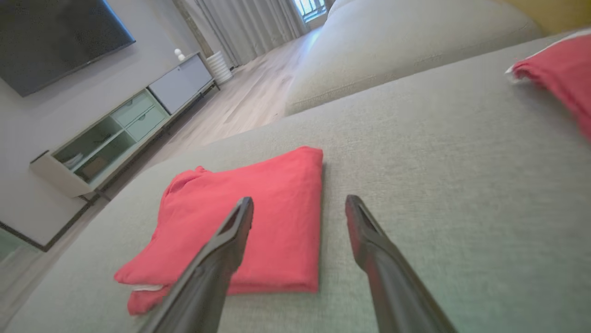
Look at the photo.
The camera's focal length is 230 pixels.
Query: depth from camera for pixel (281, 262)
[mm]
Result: 162 millimeters
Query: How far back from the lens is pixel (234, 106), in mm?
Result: 2119 millimeters
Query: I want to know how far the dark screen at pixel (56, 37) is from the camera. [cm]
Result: 172.0 centimeters
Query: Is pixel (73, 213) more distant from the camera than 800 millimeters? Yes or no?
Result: yes
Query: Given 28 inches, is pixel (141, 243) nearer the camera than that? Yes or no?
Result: yes
